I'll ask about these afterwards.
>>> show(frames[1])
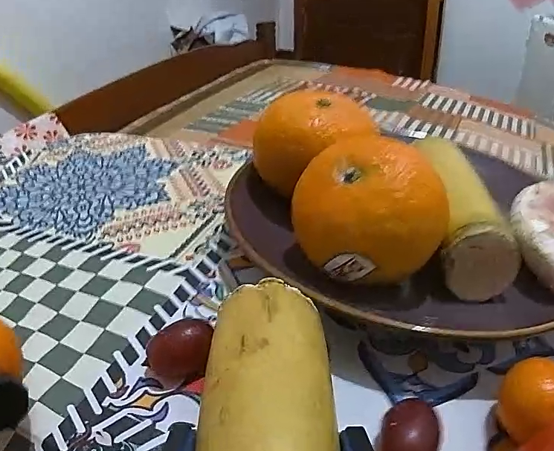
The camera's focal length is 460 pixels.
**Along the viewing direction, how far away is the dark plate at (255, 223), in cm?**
21.9

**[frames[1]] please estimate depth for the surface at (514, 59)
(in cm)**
174.2

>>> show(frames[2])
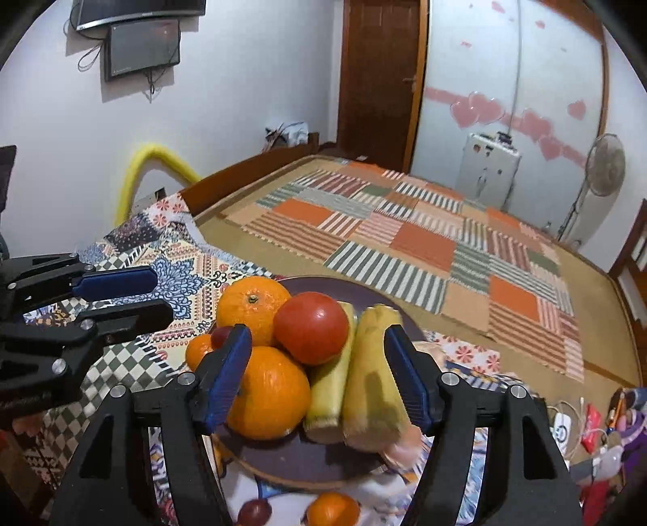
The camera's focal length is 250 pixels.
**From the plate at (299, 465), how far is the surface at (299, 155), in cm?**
123.5

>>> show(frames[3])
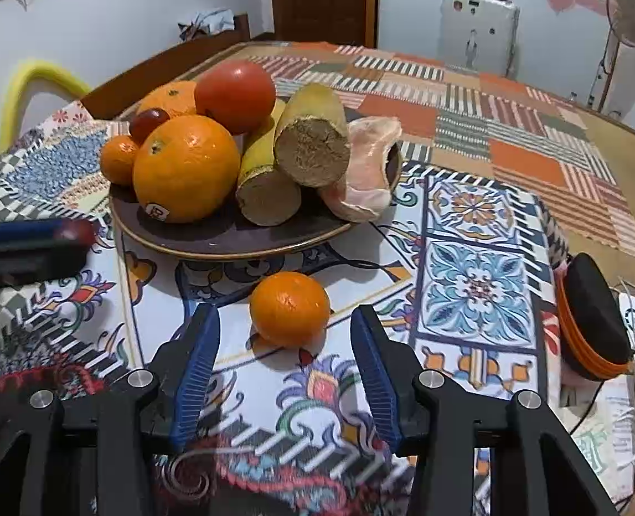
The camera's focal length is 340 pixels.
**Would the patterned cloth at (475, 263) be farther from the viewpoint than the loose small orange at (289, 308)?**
Yes

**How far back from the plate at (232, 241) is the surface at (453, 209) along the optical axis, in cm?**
4.1

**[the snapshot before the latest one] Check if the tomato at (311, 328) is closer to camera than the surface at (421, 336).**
Yes

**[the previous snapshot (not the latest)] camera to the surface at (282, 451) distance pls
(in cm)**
13.9

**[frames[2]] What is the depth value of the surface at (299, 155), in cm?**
114.8

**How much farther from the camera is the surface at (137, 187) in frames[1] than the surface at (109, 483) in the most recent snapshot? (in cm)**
25.4

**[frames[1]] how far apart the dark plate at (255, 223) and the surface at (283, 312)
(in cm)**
9.3

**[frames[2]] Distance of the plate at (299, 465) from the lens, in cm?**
12.8

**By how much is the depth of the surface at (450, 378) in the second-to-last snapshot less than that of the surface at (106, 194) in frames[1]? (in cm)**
21.8

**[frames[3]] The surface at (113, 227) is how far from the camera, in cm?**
20.3

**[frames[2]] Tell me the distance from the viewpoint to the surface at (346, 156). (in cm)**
252.2

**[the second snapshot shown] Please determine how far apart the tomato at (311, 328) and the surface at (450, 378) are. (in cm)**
9.1

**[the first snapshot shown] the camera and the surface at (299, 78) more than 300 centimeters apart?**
No

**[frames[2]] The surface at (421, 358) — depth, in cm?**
8.7

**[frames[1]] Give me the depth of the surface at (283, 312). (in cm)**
13.1

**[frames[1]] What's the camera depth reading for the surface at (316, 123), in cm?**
21.8

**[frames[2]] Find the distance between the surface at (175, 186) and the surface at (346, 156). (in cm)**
188.0

